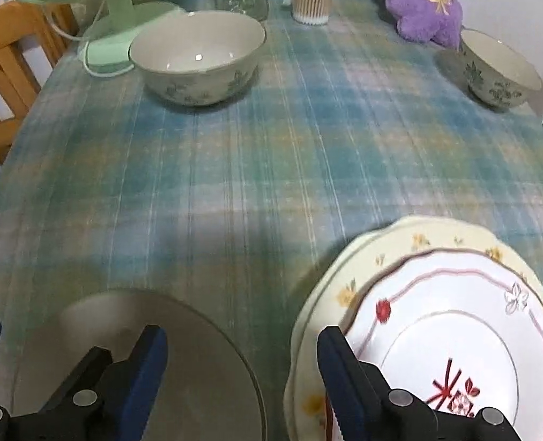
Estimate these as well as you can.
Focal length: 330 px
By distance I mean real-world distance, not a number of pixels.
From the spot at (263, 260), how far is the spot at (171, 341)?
4.3 inches.

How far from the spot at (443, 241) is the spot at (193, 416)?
7.0 inches.

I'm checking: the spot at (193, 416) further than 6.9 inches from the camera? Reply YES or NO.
NO.

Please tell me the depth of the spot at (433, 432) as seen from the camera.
2.3 inches.

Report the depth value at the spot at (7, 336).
7.4 inches.

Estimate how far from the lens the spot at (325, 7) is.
15.5 inches.

